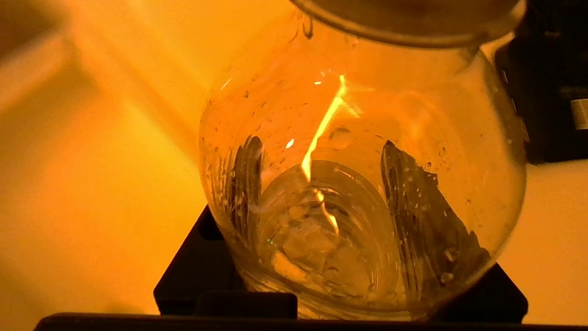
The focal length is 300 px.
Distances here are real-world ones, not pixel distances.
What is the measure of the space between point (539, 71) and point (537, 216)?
135mm

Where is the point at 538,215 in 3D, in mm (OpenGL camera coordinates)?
(231, -46, -276)

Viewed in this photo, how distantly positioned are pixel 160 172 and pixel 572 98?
1.286ft

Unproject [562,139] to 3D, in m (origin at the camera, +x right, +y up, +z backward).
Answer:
(0.243, 0.026, -0.264)

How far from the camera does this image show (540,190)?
279 mm

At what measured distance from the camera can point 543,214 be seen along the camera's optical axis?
27.7 cm

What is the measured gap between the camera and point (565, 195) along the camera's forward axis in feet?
0.941

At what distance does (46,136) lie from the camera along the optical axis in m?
0.258

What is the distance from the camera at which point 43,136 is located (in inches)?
10.12

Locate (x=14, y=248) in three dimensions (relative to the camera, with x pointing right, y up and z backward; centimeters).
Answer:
(-23.5, -6.8, -24.6)

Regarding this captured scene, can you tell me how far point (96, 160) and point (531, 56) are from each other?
0.414 meters

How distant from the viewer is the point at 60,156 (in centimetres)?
26.1

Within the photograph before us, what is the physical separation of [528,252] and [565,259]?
0.045m

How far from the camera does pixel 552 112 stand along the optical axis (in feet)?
0.869

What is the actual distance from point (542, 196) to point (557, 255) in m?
0.057

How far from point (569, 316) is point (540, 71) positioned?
229 millimetres

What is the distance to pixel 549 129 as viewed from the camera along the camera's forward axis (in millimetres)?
264

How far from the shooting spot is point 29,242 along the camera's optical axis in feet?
0.817
